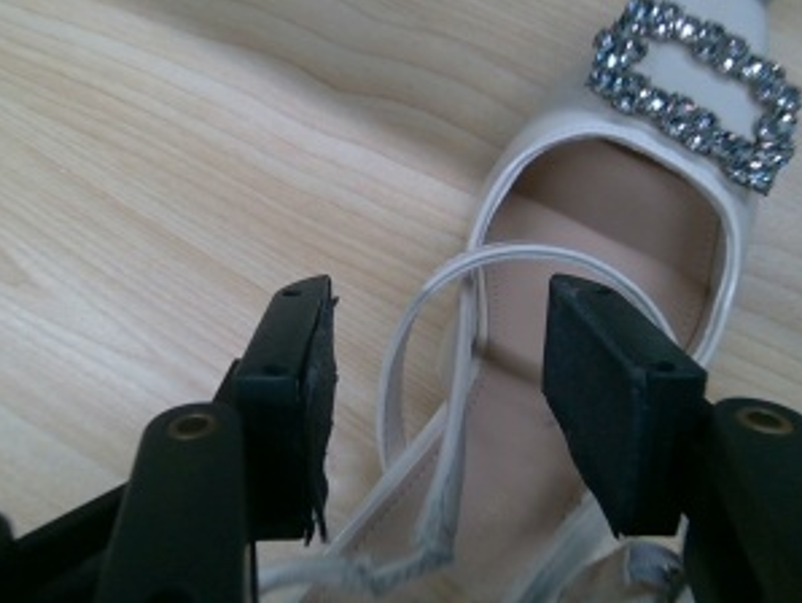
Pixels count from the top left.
[request] What is the distance between the camera and the rhinestone buckle, in centimetres?
[reply] 14.5
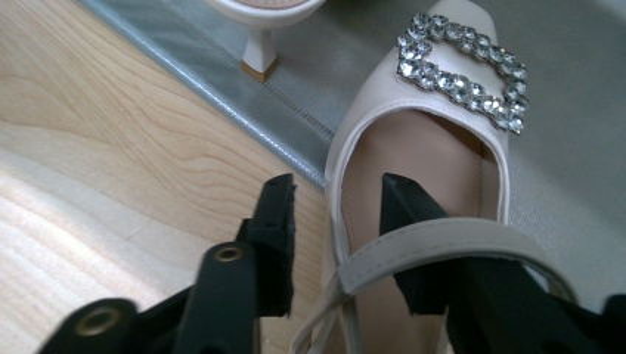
[request] What is the distance between the camera and the rhinestone buckle, in centimetres?
[reply] 12.3
